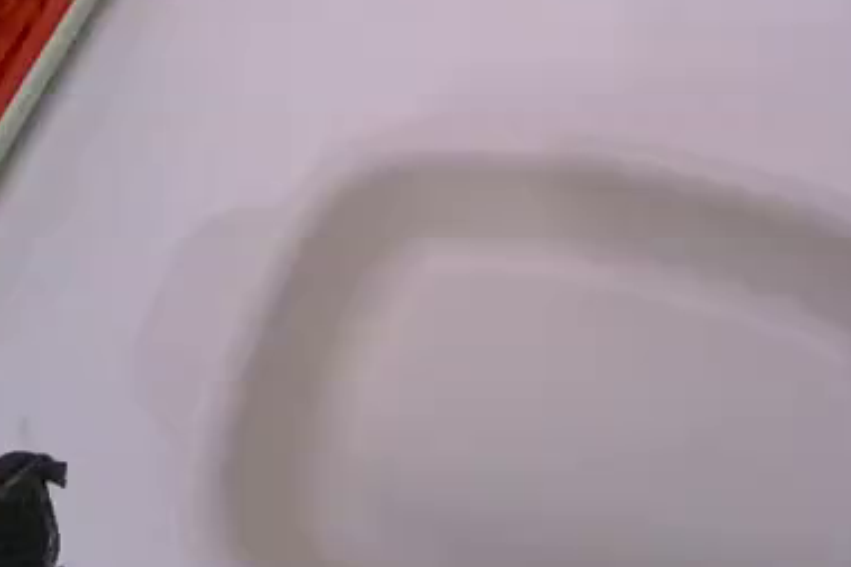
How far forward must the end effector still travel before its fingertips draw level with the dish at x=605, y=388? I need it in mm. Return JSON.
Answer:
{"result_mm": 129}
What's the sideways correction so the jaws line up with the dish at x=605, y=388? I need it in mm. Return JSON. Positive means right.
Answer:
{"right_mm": 36}
